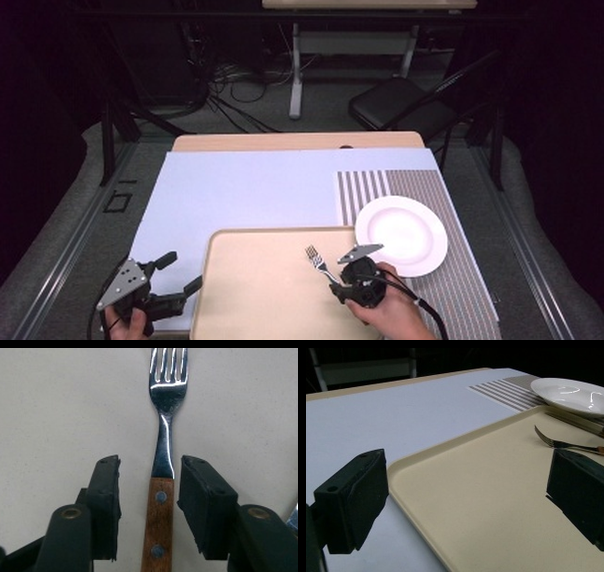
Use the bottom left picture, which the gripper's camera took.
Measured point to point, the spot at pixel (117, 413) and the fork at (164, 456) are 4.0 centimetres apart.
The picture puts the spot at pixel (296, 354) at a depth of 15.5 centimetres.
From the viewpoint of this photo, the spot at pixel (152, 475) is 13.3 centimetres away.
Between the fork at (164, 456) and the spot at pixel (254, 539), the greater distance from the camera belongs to the fork at (164, 456).
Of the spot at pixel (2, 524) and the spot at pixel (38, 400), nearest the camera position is the spot at pixel (2, 524).
